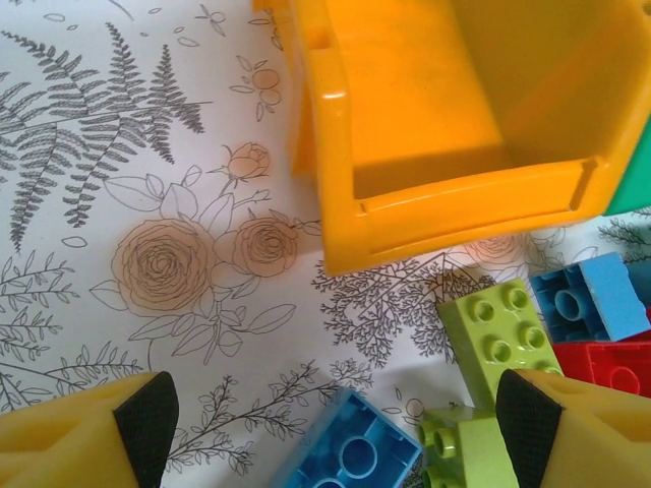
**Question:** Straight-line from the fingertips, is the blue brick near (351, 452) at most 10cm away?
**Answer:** Yep

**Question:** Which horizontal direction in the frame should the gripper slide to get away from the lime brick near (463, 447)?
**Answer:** left

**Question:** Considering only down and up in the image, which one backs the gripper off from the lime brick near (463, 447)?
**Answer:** up

